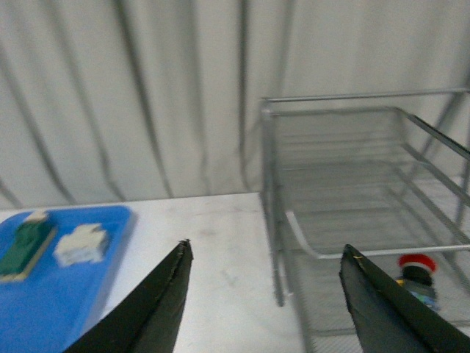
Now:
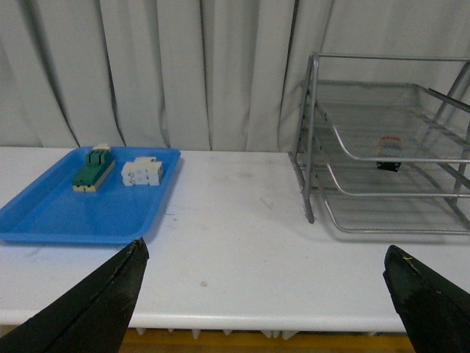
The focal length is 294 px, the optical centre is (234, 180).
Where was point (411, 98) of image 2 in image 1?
[394, 125]
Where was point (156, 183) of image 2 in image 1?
[100, 258]
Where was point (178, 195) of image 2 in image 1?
[125, 273]
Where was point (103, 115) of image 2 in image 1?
[37, 174]
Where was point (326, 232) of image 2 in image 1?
[298, 319]
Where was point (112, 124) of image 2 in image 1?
[50, 183]
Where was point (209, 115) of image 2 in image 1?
[161, 162]
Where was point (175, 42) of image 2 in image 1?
[103, 89]
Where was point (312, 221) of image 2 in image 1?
[281, 303]
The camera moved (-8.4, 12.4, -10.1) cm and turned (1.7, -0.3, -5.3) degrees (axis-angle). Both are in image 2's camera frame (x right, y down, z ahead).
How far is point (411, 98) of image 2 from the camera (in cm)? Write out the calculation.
Match in image 1: (394, 125)
Lens distortion: small
With the camera's turn undone = (394, 125) rotated by (-1.7, 0.3, 5.3) degrees = (399, 149)
Shift in y = 149 - 98 = 51 px
Pixels from centre = 149 - 180 = -31 px
Depth = (focal length * move down - pixels from centre * move ahead) / shift = (294 * 12.4 - (-31) * (-10.1)) / 51 = (3645.6 - 313.1) / 51 = 3332.5 / 51 = 65.3 cm
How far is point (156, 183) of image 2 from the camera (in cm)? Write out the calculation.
Match in image 1: (100, 258)
Lens distortion: small
With the camera's turn undone = (100, 258) rotated by (-1.7, 0.3, 5.3) degrees = (94, 254)
Shift in y = 254 - 183 = 71 px
Pixels from centre = 254 - 180 = 74 px
Depth = (focal length * move down - pixels from centre * move ahead) / shift = (294 * 12.4 - 74 * (-10.1)) / 71 = (3645.6 - (-747.4)) / 71 = 4393 / 71 = 61.9 cm
